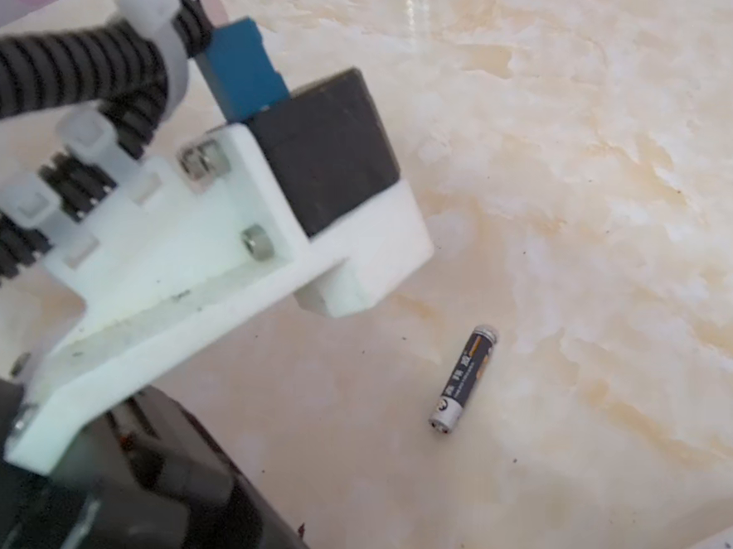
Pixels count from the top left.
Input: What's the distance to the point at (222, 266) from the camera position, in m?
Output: The camera is 0.109 metres from the point at (222, 266).
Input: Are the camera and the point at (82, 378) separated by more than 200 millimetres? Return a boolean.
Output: false
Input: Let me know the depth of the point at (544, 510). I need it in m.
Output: 0.182 metres from the camera.
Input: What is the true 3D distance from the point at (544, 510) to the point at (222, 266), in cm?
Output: That's roughly 13.8 centimetres.
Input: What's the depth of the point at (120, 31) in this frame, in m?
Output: The depth is 0.097 metres.
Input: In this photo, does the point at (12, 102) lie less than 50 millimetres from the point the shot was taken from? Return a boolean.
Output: false
